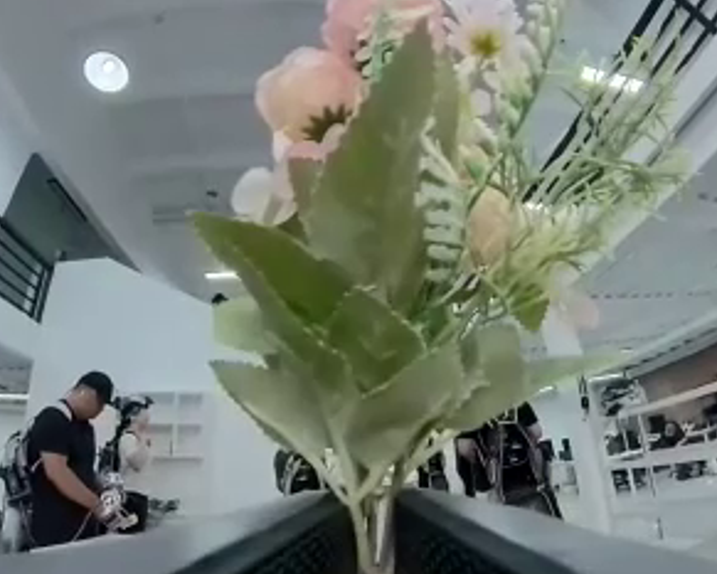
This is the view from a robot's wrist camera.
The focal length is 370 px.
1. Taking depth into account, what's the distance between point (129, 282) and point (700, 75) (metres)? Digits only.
5.227
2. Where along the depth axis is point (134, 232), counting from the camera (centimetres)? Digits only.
647.8
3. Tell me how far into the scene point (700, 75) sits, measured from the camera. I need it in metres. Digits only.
1.409
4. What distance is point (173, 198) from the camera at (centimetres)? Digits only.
657.6
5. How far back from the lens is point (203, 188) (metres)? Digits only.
6.465
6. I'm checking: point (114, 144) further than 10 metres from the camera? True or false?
false
